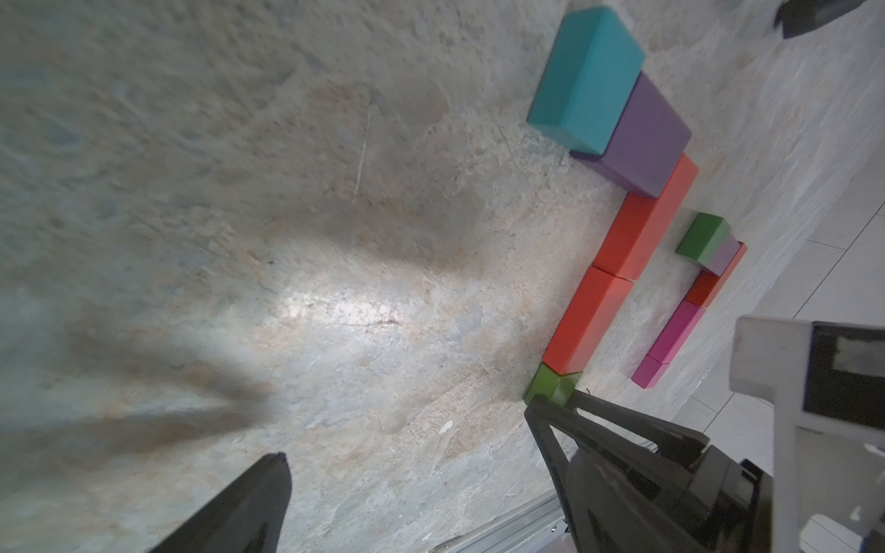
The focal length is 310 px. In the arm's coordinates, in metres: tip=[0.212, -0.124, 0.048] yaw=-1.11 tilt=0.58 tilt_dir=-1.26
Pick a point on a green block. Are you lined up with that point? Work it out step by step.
Green block: at (554, 386)
Where the gripper would land: (380, 382)
Offset right in the image: about 0.102 m
Offset up in the image: about -0.052 m
Image right, in the arm's axes = (cos(yaw), sin(yaw)) = (cos(-1.11), sin(-1.11)) = (0.445, -0.896)
Image up, in the arm's axes = (-sin(yaw), cos(yaw)) = (0.896, 0.445)
Move = offset right * image right + offset up * image up = 0.102 * (0.445, -0.896) + (-0.052) * (0.896, 0.445) = (-0.001, -0.115) m
Target = tip + move = (0.212, -0.124) + (-0.001, -0.115) = (0.211, -0.239) m
Length of the move = sqrt((-0.001)^2 + (-0.115)^2) = 0.115 m
Lined up (within 0.02 m)? 0.115 >= 0.02, so no
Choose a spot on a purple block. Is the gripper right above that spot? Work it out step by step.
Purple block: at (637, 162)
Where the gripper would land: (380, 382)
Offset right in the image: about 0.112 m
Offset up in the image: about 0.067 m
Image right, in the arm's axes = (cos(yaw), sin(yaw)) = (cos(-1.11), sin(-1.11)) = (0.445, -0.896)
Image up, in the arm's axes = (-sin(yaw), cos(yaw)) = (0.896, 0.445)
Move = offset right * image right + offset up * image up = 0.112 * (0.445, -0.896) + 0.067 * (0.896, 0.445) = (0.110, -0.071) m
Target = tip + move = (0.212, -0.124) + (0.110, -0.071) = (0.322, -0.195) m
Length of the move = sqrt(0.110^2 + (-0.071)^2) = 0.131 m
Lined up (within 0.02 m)? 0.131 >= 0.02, so no
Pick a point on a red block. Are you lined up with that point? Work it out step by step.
Red block: at (604, 291)
Where the gripper would land: (380, 382)
Offset right in the image: about 0.123 m
Offset up in the image: about 0.005 m
Image right, in the arm's axes = (cos(yaw), sin(yaw)) = (cos(-1.11), sin(-1.11)) = (0.445, -0.896)
Image up, in the arm's axes = (-sin(yaw), cos(yaw)) = (0.896, 0.445)
Move = offset right * image right + offset up * image up = 0.123 * (0.445, -0.896) + 0.005 * (0.896, 0.445) = (0.059, -0.108) m
Target = tip + move = (0.212, -0.124) + (0.059, -0.108) = (0.271, -0.232) m
Length of the move = sqrt(0.059^2 + (-0.108)^2) = 0.123 m
Lined up (within 0.02 m)? 0.123 >= 0.02, so no
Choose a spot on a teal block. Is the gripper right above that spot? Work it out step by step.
Teal block: at (591, 73)
Where the gripper would land: (380, 382)
Offset right in the image: about 0.069 m
Offset up in the image: about 0.095 m
Image right, in the arm's axes = (cos(yaw), sin(yaw)) = (cos(-1.11), sin(-1.11)) = (0.445, -0.896)
Image up, in the arm's axes = (-sin(yaw), cos(yaw)) = (0.896, 0.445)
Move = offset right * image right + offset up * image up = 0.069 * (0.445, -0.896) + 0.095 * (0.896, 0.445) = (0.116, -0.020) m
Target = tip + move = (0.212, -0.124) + (0.116, -0.020) = (0.328, -0.144) m
Length of the move = sqrt(0.116^2 + (-0.020)^2) = 0.118 m
Lined up (within 0.02 m)? 0.118 >= 0.02, so no
